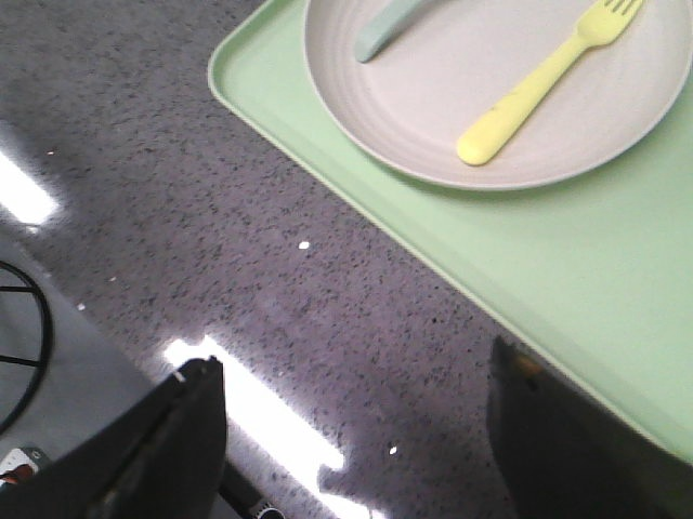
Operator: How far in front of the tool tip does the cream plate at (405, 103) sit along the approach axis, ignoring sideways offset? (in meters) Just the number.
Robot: 0.247
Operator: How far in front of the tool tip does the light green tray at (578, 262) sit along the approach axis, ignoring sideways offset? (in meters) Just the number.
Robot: 0.172
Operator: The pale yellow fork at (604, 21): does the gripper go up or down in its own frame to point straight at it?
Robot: up
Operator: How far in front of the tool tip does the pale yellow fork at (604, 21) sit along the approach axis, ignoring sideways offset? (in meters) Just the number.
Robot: 0.265
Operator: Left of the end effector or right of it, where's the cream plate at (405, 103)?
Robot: right
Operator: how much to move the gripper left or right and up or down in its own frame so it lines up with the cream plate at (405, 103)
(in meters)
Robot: right 0.034; up 0.038
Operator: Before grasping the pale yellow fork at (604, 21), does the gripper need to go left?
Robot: Nope
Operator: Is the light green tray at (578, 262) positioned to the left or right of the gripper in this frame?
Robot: right
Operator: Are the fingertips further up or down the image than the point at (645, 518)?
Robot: Up
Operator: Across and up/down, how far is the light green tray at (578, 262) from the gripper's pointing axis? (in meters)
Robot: right 0.123; down 0.039
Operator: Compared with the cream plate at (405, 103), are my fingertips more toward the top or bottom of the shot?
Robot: Bottom
